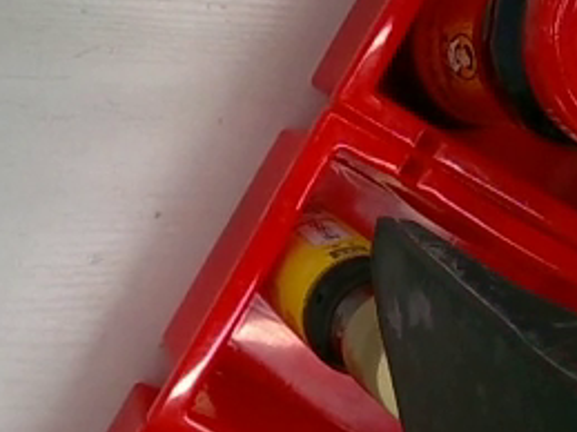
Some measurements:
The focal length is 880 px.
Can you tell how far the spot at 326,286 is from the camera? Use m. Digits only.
0.263

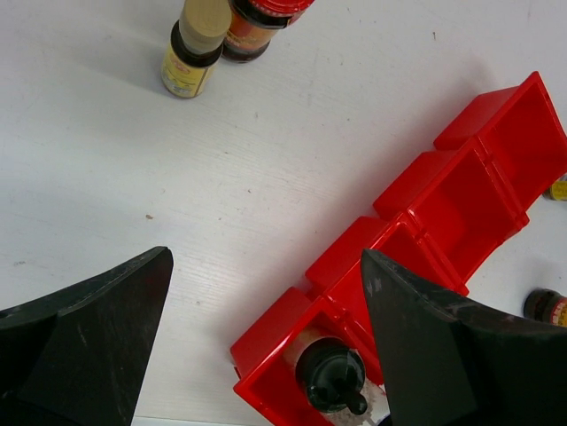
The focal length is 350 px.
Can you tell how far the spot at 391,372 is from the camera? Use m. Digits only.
0.111

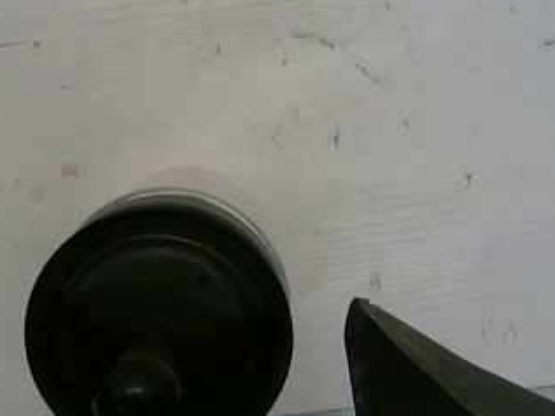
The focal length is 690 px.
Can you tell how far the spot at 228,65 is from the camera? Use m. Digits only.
0.253

